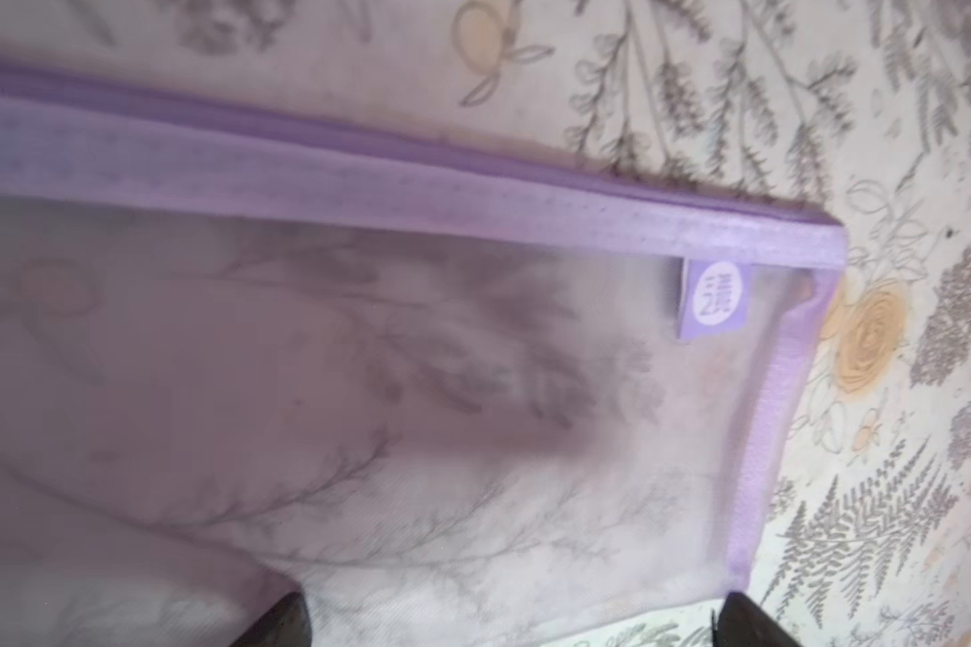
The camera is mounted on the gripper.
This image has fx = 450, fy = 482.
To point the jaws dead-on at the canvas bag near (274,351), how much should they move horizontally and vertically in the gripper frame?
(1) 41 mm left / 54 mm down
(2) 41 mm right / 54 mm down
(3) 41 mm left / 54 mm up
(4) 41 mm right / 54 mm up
(3) 41 mm left / 54 mm up
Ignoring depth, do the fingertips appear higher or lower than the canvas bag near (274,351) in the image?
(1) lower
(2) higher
(1) lower
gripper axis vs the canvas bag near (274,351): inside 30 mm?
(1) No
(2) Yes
(1) No
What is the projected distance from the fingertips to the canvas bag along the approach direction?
5 mm
